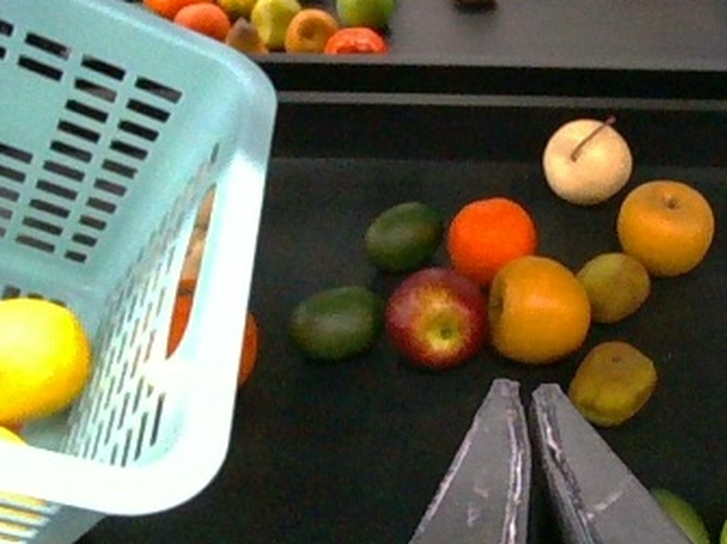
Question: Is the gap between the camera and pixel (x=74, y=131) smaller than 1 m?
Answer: Yes

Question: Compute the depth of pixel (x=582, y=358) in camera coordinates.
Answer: About 0.706 m

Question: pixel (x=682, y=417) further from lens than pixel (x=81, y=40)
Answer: Yes

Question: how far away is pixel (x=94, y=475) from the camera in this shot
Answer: About 0.305 m

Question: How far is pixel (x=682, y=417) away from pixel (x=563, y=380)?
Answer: About 0.096 m

